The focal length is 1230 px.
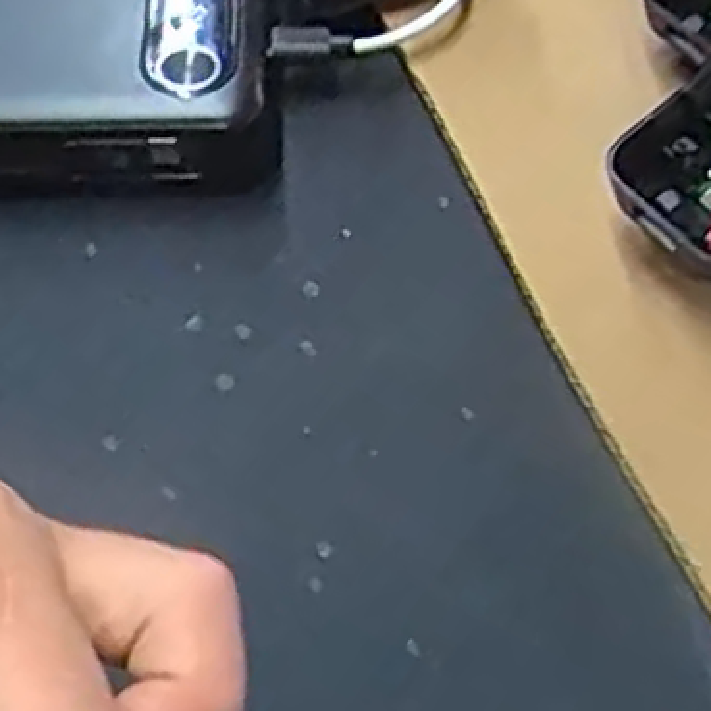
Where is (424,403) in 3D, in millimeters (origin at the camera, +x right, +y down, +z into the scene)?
(15, 10, 266)

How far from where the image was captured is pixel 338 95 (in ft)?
1.07

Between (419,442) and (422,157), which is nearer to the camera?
(419,442)

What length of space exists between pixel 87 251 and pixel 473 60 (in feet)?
0.41

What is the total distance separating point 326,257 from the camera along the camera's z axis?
29.3 centimetres

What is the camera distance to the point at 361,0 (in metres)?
0.33

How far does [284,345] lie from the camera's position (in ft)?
0.91

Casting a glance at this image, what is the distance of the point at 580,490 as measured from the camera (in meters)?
0.25

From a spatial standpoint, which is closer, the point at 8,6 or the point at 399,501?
the point at 399,501

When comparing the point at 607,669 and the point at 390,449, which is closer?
the point at 607,669

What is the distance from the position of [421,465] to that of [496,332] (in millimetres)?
39

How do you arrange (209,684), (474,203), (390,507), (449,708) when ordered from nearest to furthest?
(209,684), (449,708), (390,507), (474,203)

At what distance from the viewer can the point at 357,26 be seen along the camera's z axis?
0.33 m

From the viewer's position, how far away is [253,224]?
0.987ft

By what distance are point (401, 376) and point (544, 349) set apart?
3.2cm

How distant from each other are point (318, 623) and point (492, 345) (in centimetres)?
7.5

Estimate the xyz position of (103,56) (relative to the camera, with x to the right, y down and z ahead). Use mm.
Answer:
(-61, -72, 303)

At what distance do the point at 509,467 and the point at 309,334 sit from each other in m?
0.06

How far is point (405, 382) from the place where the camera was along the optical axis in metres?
0.27

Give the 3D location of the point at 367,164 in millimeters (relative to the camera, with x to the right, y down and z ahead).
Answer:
(3, -49, 313)

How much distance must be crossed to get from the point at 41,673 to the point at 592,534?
0.12 meters

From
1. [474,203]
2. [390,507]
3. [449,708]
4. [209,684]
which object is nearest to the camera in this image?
[209,684]

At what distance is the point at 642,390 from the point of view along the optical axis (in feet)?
0.89
